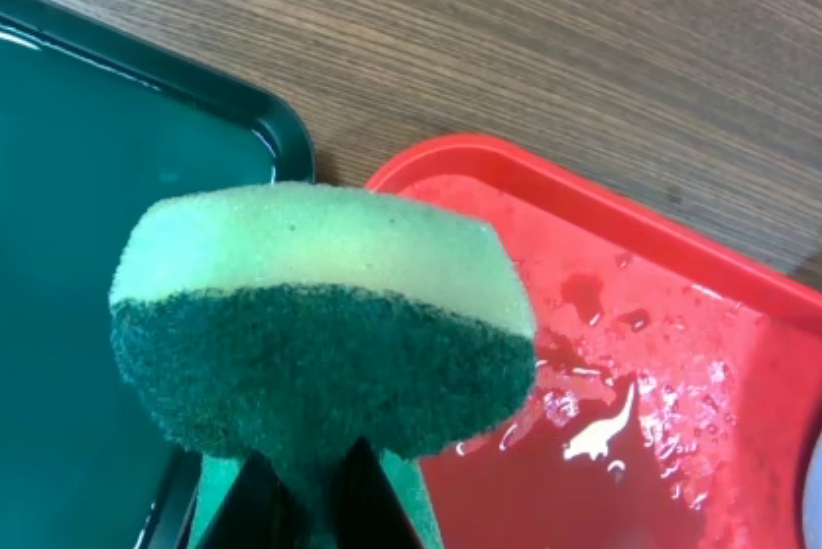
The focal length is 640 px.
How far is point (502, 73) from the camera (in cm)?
25.5
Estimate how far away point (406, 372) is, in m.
0.084
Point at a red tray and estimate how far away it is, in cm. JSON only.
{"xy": [704, 355], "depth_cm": 27.7}
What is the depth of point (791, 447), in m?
0.289
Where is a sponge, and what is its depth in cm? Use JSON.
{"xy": [325, 325], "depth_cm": 8.0}
